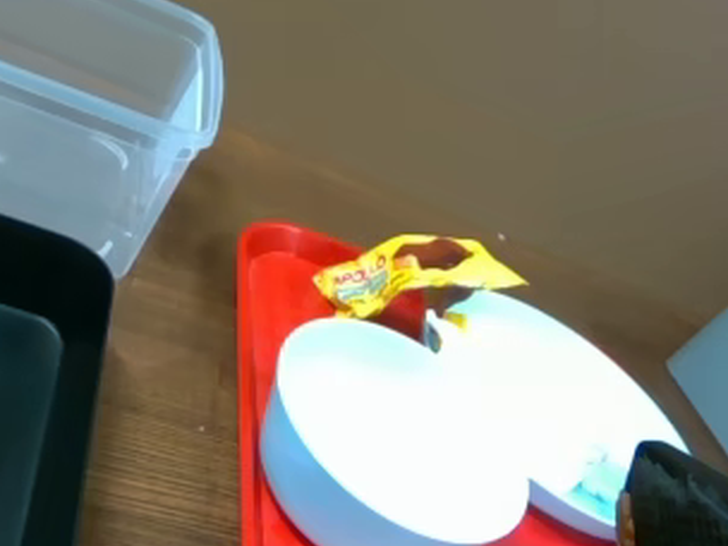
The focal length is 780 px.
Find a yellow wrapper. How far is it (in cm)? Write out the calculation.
Position in the image: (413, 262)
Edges: (318, 290), (489, 254)
Apparent span = √((489 - 318)² + (290 - 254)²) = 175 px
Actual span ≈ 10.1 cm
Distance = focal length · actual span / apparent span = 780 · 10.1 / 175 = 45.0 cm
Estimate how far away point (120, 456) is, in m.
0.308
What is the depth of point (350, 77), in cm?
61.4
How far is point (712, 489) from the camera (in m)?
0.079
